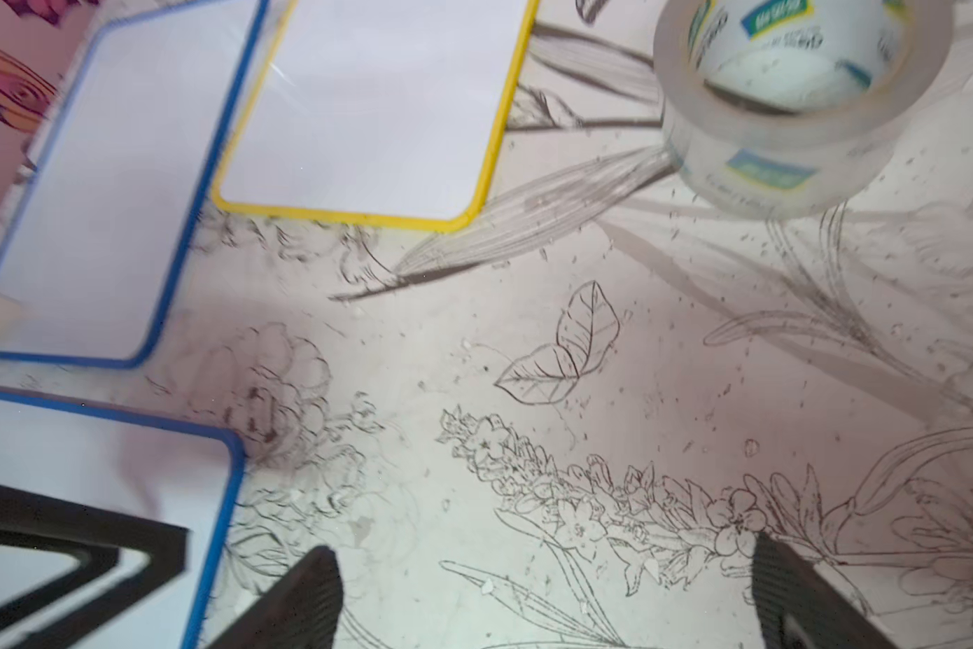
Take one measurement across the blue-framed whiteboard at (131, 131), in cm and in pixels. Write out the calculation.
Real span ≈ 30.7 cm
Edge pixels: (55, 362), (174, 6)
Span in pixels = √((174 − 55)² + (362 − 6)²) = 375 px
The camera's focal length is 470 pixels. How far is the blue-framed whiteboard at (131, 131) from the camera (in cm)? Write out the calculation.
Distance from the camera = focal length × real span ÷ span in pixels = 470 × 30.7 ÷ 375 = 38.5 cm
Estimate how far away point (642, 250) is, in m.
0.22
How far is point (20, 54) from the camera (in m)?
0.48
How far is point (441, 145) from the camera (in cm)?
28.2
